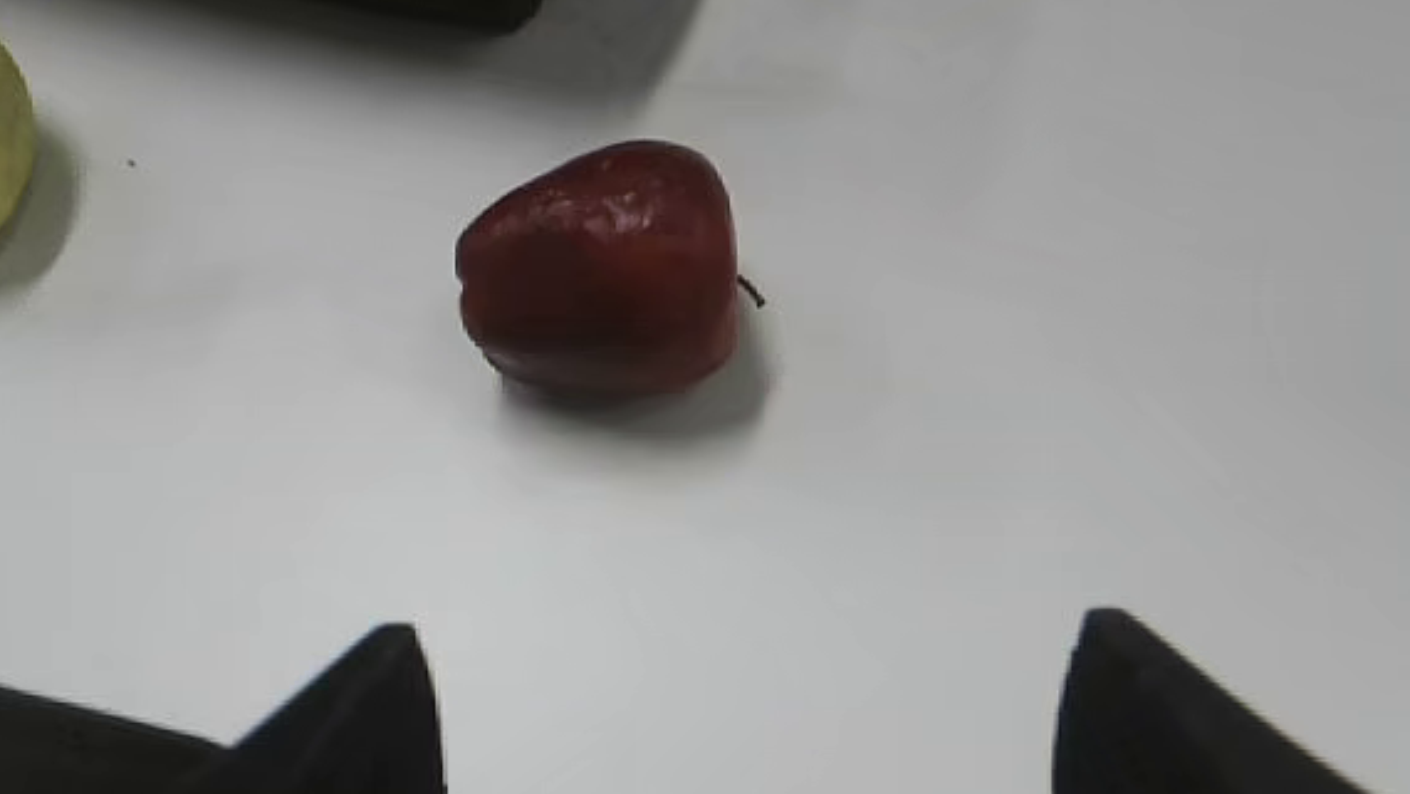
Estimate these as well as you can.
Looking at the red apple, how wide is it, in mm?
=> Width-wise, the red apple comes in at 79 millimeters.
